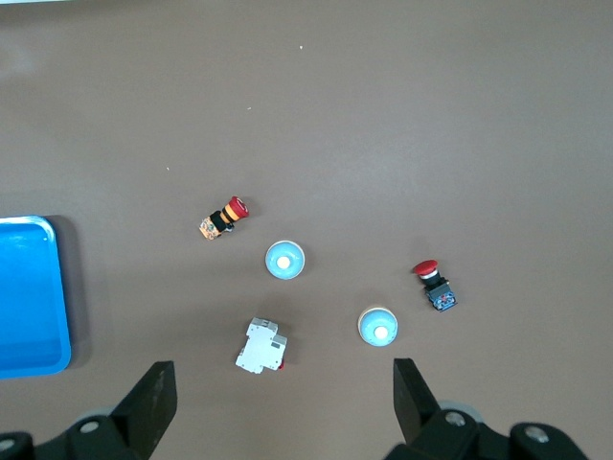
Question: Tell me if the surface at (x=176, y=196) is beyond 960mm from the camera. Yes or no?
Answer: No

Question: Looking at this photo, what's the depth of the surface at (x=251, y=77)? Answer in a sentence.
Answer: The depth of the surface at (x=251, y=77) is 598mm.

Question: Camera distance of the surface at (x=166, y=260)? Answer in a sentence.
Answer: The distance between the lens and the surface at (x=166, y=260) is 622mm.

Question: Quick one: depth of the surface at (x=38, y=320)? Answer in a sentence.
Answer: The image puts the surface at (x=38, y=320) at a depth of 630mm.

